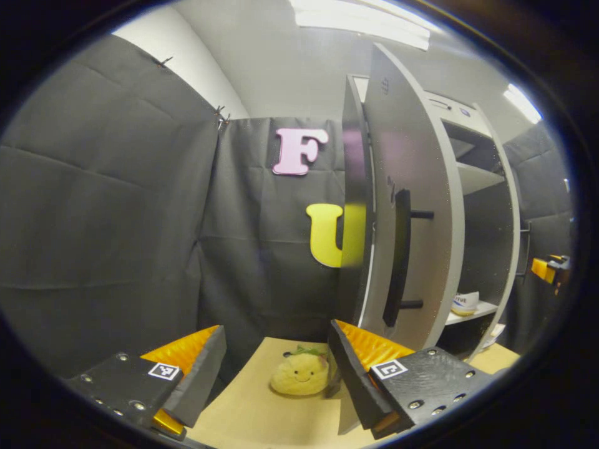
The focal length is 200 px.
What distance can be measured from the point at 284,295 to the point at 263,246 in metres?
0.320

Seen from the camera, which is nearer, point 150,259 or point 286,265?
point 150,259

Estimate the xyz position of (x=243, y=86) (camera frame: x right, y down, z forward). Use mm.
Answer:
(-808, -2581, 2441)

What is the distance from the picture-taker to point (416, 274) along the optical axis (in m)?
0.228

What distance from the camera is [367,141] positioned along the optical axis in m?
0.456

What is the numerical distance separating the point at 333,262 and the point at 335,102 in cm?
312.8

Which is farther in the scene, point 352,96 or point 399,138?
point 352,96

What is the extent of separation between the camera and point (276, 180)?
1.114m

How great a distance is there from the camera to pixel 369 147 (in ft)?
1.515

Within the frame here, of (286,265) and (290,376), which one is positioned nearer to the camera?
(290,376)

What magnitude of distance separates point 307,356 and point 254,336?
0.578 meters

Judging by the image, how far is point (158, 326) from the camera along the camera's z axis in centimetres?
64.9

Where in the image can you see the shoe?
(465, 302)

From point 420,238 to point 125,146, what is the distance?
0.968 metres

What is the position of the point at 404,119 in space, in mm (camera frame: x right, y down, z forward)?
(182, -194, 254)

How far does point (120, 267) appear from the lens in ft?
1.706

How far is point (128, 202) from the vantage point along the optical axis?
567 millimetres

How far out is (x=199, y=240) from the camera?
3.407 feet
